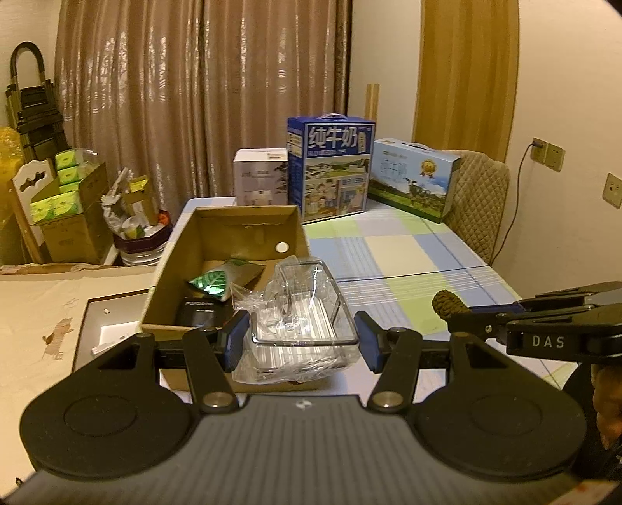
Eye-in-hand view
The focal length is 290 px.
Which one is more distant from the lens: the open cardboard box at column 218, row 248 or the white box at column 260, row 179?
the white box
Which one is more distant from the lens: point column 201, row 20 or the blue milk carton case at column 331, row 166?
point column 201, row 20
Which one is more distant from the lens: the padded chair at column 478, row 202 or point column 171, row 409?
the padded chair at column 478, row 202
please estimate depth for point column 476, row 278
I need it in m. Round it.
about 0.60 metres
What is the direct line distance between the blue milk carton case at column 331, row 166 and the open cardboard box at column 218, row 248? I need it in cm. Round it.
about 36 centimetres
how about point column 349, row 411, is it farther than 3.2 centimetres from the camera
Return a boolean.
true
